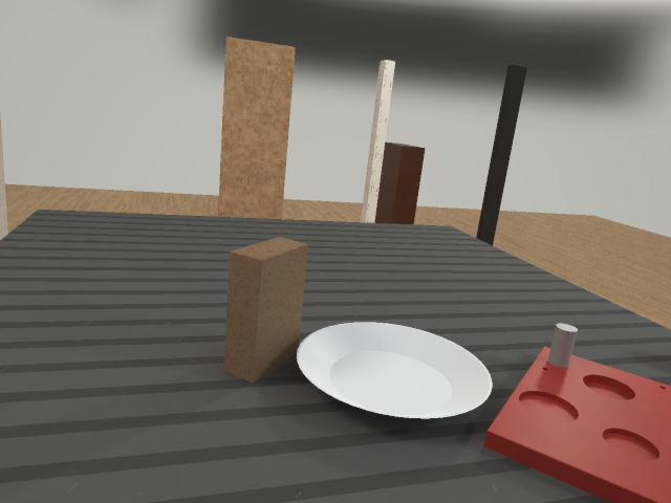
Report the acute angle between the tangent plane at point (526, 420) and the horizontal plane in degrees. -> 0
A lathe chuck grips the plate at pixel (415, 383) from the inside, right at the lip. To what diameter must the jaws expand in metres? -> 0.14
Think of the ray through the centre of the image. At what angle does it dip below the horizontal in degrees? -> 15
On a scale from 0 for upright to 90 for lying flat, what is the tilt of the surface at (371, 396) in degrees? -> 90
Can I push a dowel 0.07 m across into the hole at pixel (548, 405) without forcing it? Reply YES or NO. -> NO
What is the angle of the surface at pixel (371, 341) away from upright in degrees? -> 58
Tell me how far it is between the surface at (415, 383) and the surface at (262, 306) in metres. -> 0.13
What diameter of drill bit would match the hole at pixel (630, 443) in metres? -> 0.03
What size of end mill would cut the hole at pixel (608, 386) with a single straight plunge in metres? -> 0.04
